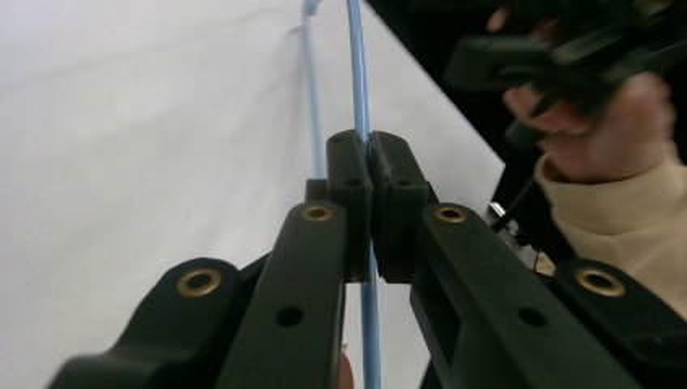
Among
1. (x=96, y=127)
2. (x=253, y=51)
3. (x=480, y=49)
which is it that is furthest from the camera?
(x=253, y=51)

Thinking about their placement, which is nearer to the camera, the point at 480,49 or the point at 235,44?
the point at 480,49

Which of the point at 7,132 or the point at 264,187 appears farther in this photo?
the point at 264,187

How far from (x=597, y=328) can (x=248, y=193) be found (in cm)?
20.2

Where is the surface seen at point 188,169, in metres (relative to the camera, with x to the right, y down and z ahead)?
(-0.093, -0.015, 0.211)

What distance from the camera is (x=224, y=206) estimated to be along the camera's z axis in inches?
8.45

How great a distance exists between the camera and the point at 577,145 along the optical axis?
0.783ft

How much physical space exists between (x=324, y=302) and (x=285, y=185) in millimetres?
197

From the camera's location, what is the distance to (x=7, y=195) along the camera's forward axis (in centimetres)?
15.7

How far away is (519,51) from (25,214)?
236 millimetres

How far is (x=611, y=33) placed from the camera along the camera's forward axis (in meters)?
0.165

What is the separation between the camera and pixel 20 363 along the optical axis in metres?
0.138

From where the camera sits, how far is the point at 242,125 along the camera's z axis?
0.810ft

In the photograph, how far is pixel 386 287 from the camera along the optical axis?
26.2 cm

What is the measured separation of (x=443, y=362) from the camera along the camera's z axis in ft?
0.235

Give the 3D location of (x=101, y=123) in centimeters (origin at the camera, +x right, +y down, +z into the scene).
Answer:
(-13.4, -3.9, 19.3)

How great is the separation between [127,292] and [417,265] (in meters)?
0.150
